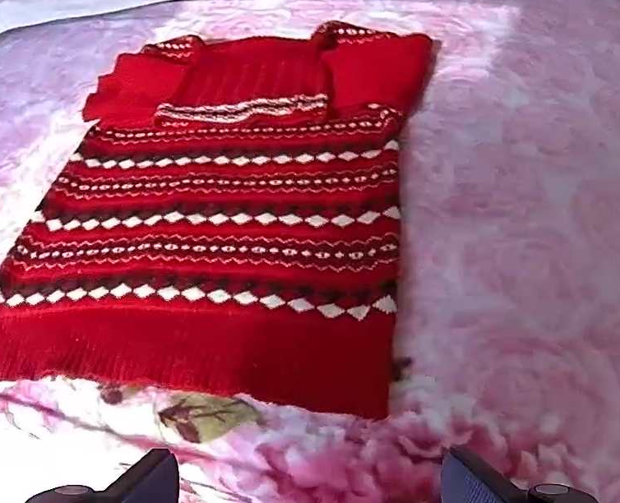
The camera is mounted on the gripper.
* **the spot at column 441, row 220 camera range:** 22.1 in
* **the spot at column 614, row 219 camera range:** 21.3 in
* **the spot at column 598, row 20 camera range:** 31.4 in
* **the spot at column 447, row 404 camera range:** 17.0 in
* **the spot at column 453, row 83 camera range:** 28.5 in
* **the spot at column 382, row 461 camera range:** 16.1 in
